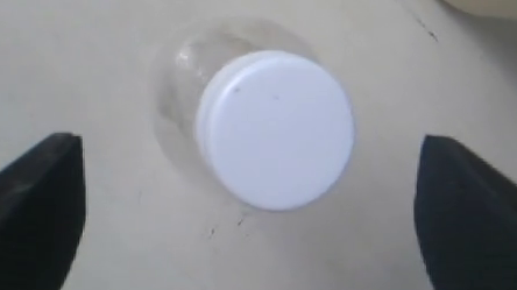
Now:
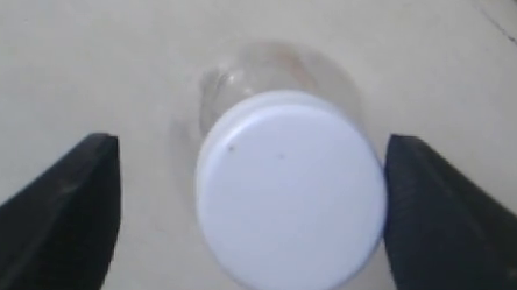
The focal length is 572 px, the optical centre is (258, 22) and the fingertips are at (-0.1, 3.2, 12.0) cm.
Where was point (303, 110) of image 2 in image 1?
[293, 60]
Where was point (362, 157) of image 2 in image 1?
[338, 98]
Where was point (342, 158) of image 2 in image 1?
[323, 99]
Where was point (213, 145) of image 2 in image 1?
[221, 89]
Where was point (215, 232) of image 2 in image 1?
[223, 160]
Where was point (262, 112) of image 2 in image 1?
[260, 62]
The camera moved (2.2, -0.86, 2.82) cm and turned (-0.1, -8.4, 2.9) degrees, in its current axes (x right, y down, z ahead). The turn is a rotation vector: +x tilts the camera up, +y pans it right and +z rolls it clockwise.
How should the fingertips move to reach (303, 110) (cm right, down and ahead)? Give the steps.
Match in image 1: (293, 60)
Lens distortion: small
Without the rotation = (293, 60) rotated by (0.1, 8.4, -2.9) degrees = (380, 56)
Shift in x = 380 − 303 = 77 px
Pixels from centre = 380 − 258 = 122 px
Depth = (focal length × move right − pixels from centre × move ahead) ÷ shift = (572 × 2.2 − 122 × 2.82) ÷ 77 = (1258.4 − 344.04) ÷ 77 = 914.36 ÷ 77 = 11.9 cm
Right of the camera = (x − centre x) × depth ÷ focal length = (303 − 258) × 11.9 ÷ 572 = 0.9 cm
Down from the camera = (y − centre y) × depth ÷ focal length = (110 − 22) × 11.9 ÷ 572 = 1.8 cm
From the fingertips = (right, down, depth) − fingertips = (0.9, 1.8, 11.9) − (-0.1, 3.2, 12.0) = (1.0, -1.4, -0.1) cm
Is that point where the fingertips would close? maybe
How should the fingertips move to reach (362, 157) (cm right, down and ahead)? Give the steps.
Match in image 1: (338, 98)
Lens distortion: small
Without the rotation = (338, 98) rotated by (0.1, 8.4, -2.9) degrees = (430, 93)
Shift in x = 430 − 362 = 68 px
Pixels from centre = 430 − 258 = 172 px
Depth = (focal length × move right − pixels from centre × move ahead) ÷ shift = (572 × 2.2 − 172 × 2.82) ÷ 68 = (1258.4 − 485.04) ÷ 68 = 773.36 ÷ 68 = 11.4 cm
Right of the camera = (x − centre x) × depth ÷ focal length = (362 − 258) × 11.4 ÷ 572 = 2.1 cm
Down from the camera = (y − centre y) × depth ÷ focal length = (157 − 22) × 11.4 ÷ 572 = 2.7 cm
From the fingertips = (right, down, depth) − fingertips = (2.1, 2.7, 11.4) − (-0.1, 3.2, 12.0) = (2.2, -0.5, -0.6) cm
Is that point where the fingertips would close? maybe
